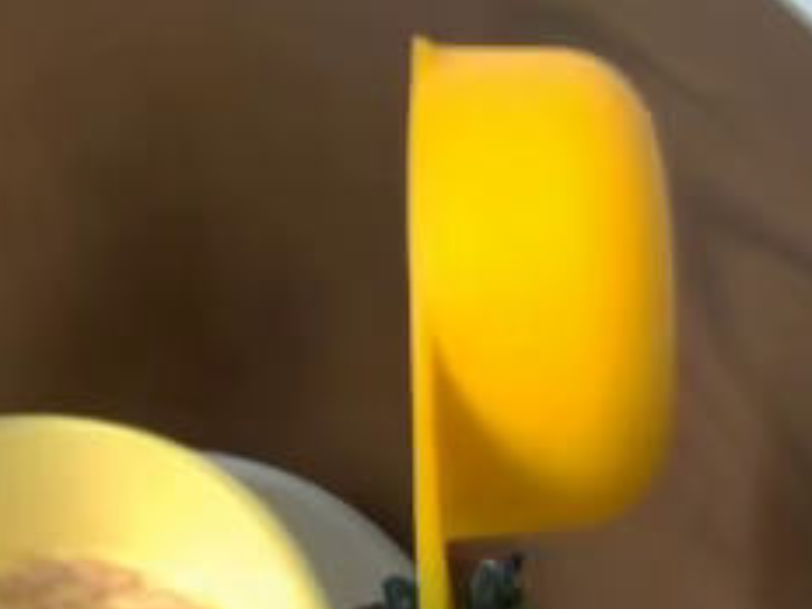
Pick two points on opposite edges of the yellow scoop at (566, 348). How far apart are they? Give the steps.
Physical size ≈ 2.8 cm
Edge pixels: (414, 352), (670, 346)
Size in pixels = √((670 - 414)² + (352 - 346)²) = 256 px
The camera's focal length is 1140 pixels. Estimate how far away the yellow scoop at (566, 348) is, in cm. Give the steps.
Depth = focal length · physical size / size in pixels = 1140 · 2.8 / 256 = 12.5 cm
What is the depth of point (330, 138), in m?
0.397
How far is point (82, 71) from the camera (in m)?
0.407
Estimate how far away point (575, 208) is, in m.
0.121
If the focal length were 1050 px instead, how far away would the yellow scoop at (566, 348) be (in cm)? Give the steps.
Depth = focal length · physical size / size in pixels = 1050 · 2.8 / 256 = 11.5 cm
